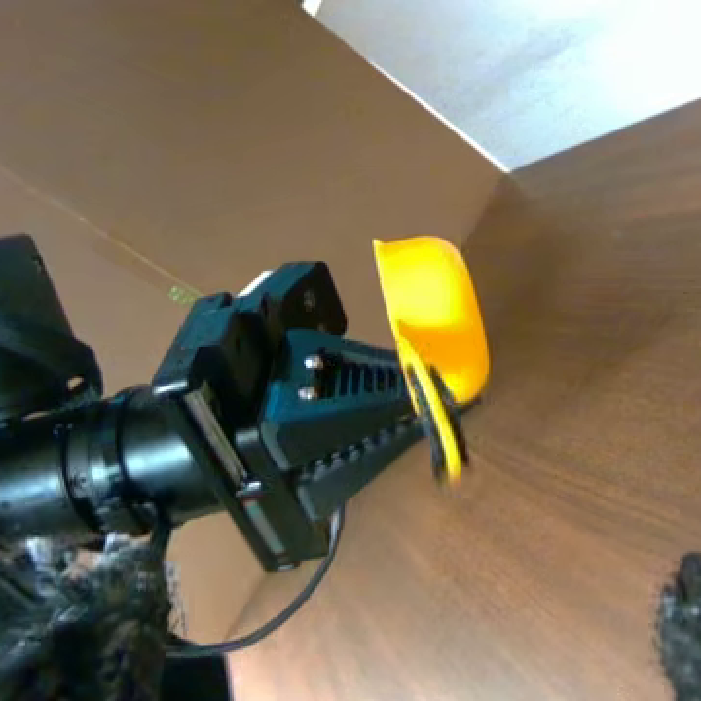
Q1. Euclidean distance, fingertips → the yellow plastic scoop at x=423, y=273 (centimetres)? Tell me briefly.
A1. 13.6 centimeters from the fingertips.

